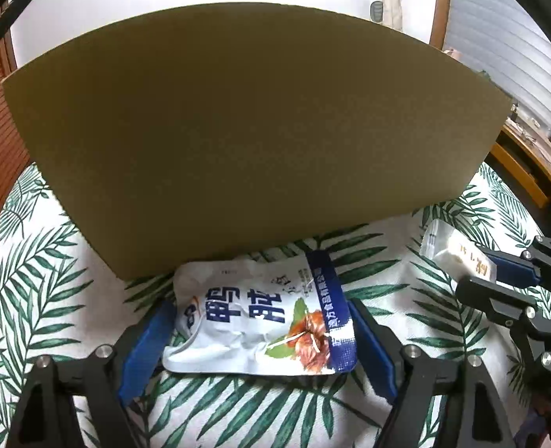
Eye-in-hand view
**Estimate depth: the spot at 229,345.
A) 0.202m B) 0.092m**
B

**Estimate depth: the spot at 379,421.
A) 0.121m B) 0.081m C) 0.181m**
B

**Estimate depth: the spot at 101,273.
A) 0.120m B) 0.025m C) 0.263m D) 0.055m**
A

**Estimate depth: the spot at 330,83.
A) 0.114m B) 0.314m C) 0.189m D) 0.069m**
D

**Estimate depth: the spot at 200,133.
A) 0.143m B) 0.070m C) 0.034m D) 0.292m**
B

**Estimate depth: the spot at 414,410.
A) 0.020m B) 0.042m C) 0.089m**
B

